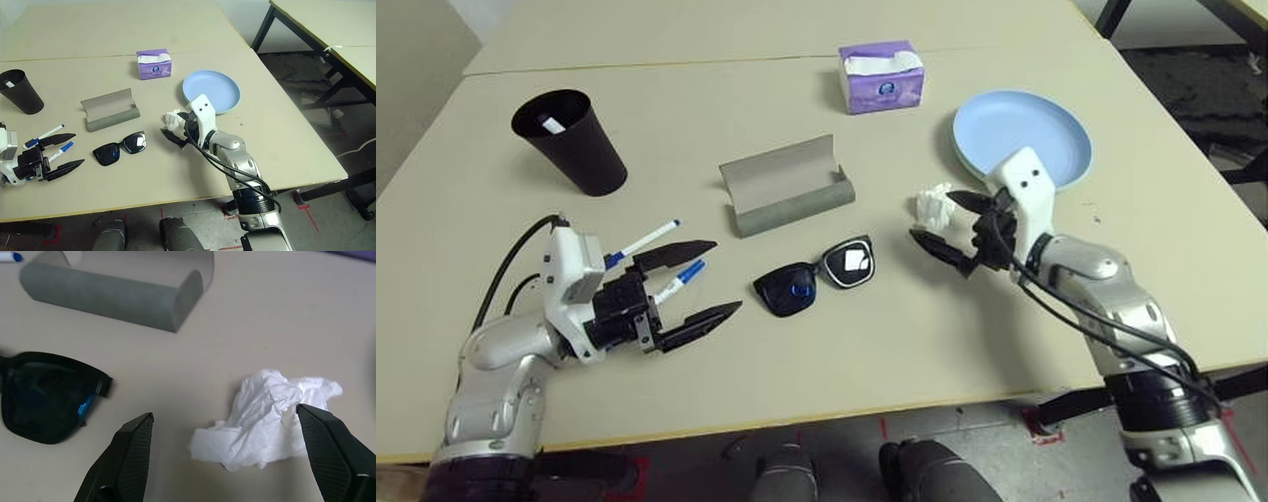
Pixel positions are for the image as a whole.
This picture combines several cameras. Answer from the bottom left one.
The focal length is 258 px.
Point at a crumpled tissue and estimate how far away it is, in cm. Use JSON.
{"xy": [262, 420], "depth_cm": 14.2}
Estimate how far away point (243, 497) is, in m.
0.139
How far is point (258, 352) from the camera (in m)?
0.193
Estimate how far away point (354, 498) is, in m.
0.078
